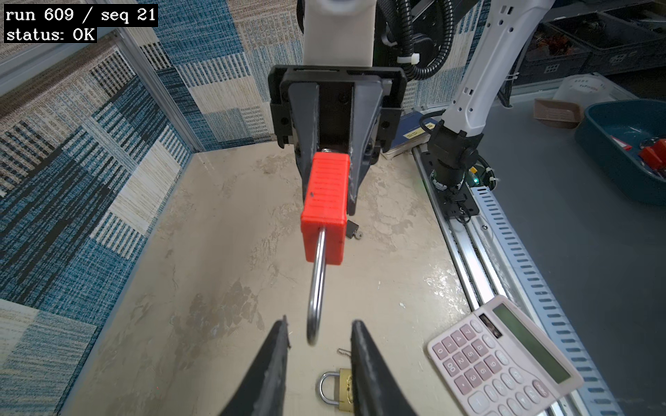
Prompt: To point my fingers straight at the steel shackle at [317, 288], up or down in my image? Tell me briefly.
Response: Up, as the camera sees it.

